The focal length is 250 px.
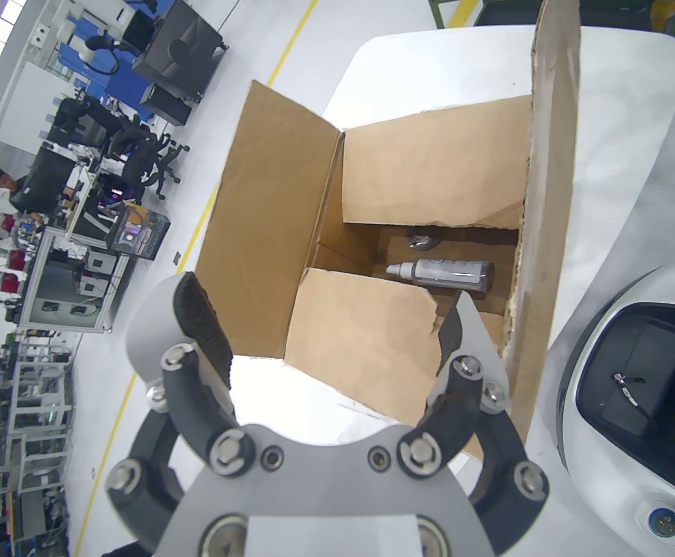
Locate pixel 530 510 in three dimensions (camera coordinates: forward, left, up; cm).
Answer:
(5.8, -5.2, -5.9)

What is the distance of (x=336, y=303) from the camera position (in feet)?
0.911

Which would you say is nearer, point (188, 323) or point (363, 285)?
point (188, 323)

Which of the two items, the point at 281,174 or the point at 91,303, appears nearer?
the point at 281,174

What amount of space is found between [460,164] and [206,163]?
2.787 meters

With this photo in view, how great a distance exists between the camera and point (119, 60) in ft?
9.731

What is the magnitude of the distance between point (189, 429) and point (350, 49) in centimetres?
231.5

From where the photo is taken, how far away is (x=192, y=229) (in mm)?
2289

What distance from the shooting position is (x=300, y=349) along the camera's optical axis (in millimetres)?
299

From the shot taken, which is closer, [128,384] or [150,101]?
[128,384]

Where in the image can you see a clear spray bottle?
(447, 274)

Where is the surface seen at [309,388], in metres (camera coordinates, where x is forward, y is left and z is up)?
(0.458, 0.033, -0.195)

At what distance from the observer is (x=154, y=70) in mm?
2578

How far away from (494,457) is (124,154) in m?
3.867

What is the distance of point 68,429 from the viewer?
3.292 meters

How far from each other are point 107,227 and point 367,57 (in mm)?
3061

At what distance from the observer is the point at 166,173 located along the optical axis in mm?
2932

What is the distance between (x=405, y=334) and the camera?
0.748 feet
